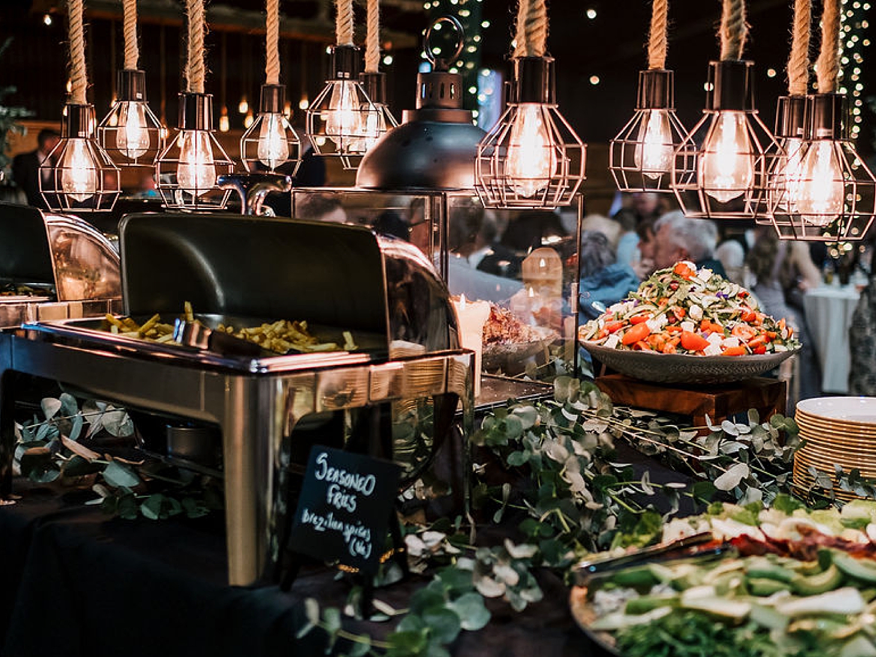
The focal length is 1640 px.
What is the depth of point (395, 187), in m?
2.80
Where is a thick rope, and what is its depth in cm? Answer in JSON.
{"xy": [130, 14], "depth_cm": 302.3}
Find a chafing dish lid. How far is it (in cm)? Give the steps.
Position in the image: (253, 268)
Endpoints: (120, 255), (384, 282)
Apparent size = √((384 - 120)² + (282 - 255)²) = 265 px
Actual size ≈ 40.4 cm
Distance = focal length × actual size / apparent size = 1640 × 40.4 / 265 = 250.0 cm
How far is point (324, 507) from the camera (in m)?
2.09
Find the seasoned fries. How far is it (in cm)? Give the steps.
Position in the image: (260, 333)
Endpoints: (104, 324), (353, 343)
Apparent size = √((353 - 104)² + (343 - 324)²) = 250 px
Actual size ≈ 36.4 cm
Distance = focal length × actual size / apparent size = 1640 × 36.4 / 250 = 238.8 cm
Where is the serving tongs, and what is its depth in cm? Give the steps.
Position in the image: (647, 558)
Endpoints: (574, 574), (726, 545)
Apparent size = √((726 - 574)² + (574 - 545)²) = 155 px
Actual size ≈ 19.3 cm
Distance = focal length × actual size / apparent size = 1640 × 19.3 / 155 = 204.2 cm
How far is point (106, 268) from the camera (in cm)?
313.7
